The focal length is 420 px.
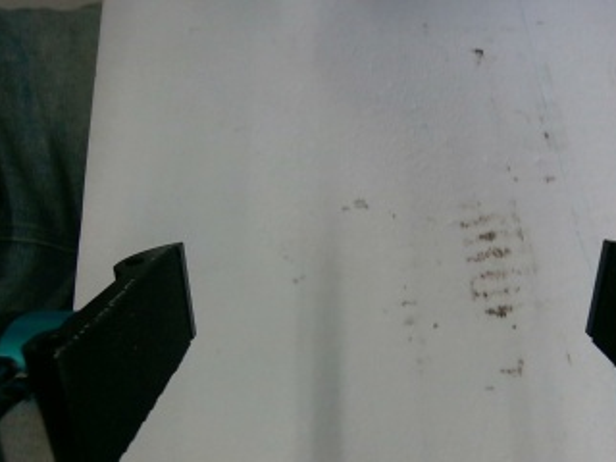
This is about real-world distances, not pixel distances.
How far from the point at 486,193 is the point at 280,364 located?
16.2 centimetres

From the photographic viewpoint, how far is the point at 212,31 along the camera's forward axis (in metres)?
0.286

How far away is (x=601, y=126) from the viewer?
0.270 metres

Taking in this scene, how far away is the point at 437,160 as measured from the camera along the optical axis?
0.859 ft

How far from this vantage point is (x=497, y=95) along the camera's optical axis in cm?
27.5

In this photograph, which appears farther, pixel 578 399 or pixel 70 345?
pixel 578 399

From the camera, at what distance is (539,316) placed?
235 mm

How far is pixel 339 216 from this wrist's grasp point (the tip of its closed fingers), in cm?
14.1

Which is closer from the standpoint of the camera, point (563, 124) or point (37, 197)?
point (563, 124)

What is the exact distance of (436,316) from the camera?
0.235m

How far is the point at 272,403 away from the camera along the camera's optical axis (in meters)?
0.223

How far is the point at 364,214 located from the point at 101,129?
0.169 metres

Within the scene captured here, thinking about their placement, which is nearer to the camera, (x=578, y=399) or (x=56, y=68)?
(x=578, y=399)

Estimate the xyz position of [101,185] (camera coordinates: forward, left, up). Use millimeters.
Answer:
(256, 121, 27)

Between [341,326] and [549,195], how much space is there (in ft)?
0.517

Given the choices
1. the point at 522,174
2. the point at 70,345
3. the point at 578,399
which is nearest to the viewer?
the point at 70,345

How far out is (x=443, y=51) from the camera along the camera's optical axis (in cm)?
28.4

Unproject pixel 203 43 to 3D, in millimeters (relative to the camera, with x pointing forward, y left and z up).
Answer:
(284, 69, 125)

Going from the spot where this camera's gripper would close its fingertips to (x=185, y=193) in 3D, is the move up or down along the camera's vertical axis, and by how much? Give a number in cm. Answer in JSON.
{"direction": "up", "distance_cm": 2.9}

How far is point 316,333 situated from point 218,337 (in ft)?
0.175

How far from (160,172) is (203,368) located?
11.7 centimetres

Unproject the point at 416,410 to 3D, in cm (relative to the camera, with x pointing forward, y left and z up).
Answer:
(22.1, -5.9, -9.7)

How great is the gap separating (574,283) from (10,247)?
15.49 inches

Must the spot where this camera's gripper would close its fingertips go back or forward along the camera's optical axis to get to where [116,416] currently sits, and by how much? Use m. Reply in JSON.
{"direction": "back", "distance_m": 0.037}

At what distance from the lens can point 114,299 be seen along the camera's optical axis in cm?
7.5

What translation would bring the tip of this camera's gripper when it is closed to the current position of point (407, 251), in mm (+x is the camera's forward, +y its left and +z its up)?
(134, -41, -6)

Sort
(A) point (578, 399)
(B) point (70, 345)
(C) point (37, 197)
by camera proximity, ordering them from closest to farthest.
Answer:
1. (B) point (70, 345)
2. (A) point (578, 399)
3. (C) point (37, 197)
